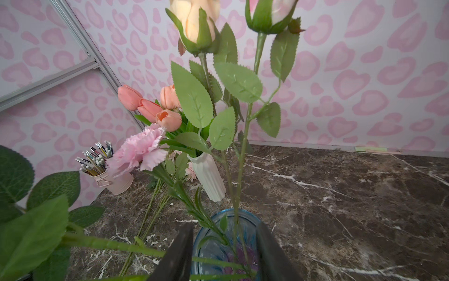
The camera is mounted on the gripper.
Consider two claims. First: the white vase at (203, 163) is farther from the lens than the blue vase at (209, 251). Second: the blue vase at (209, 251) is farther from the lens than the white vase at (203, 163). Which one is correct, the second claim or the first claim?
the first claim
Were this image turned on its side clockwise, would the blue vase at (209, 251) be shown above or below the pink carnation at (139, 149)?
below
Suppose scene points in front of the lens get negative z values. Which object's z is the minimum of the two, the pink carnation or the white vase at (203, 163)?
the white vase
Which way should the camera pan to push the pink carnation out of the frame as quickly as possible: left or right?
right
